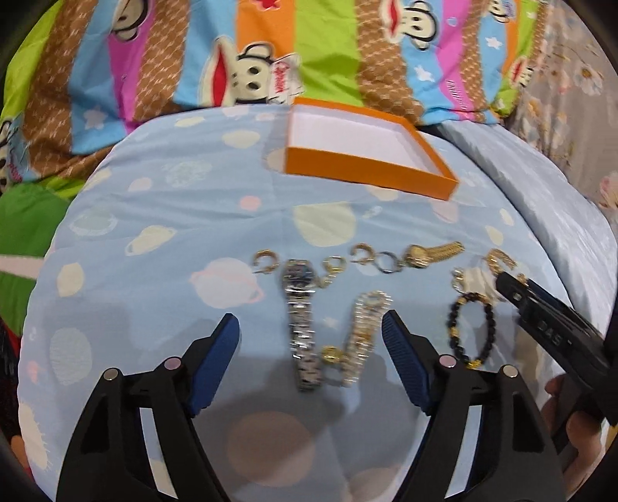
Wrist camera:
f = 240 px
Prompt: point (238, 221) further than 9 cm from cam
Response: Yes

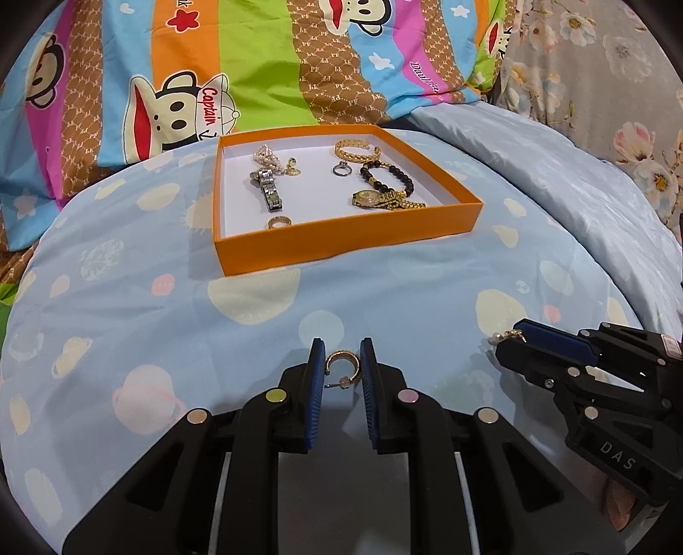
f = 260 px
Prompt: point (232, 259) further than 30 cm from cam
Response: No

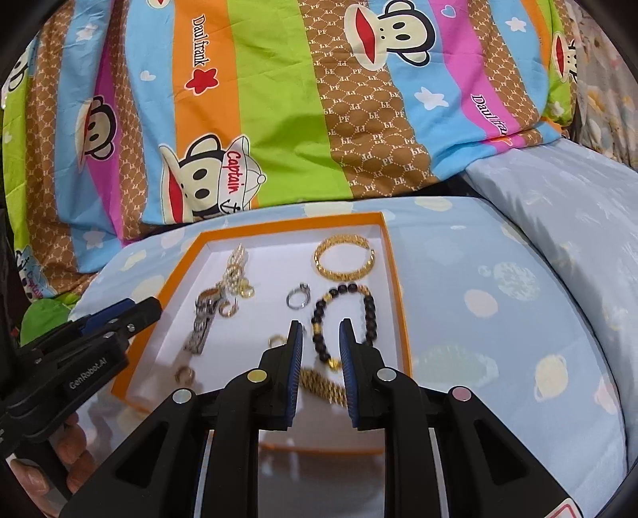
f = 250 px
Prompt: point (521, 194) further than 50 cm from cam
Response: No

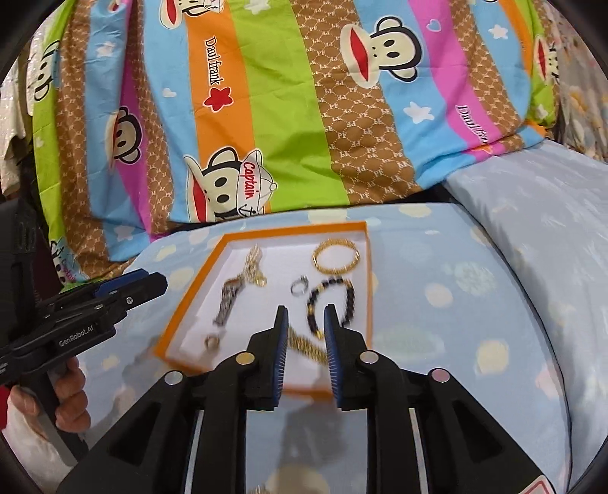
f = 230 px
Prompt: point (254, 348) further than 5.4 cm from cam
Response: Yes

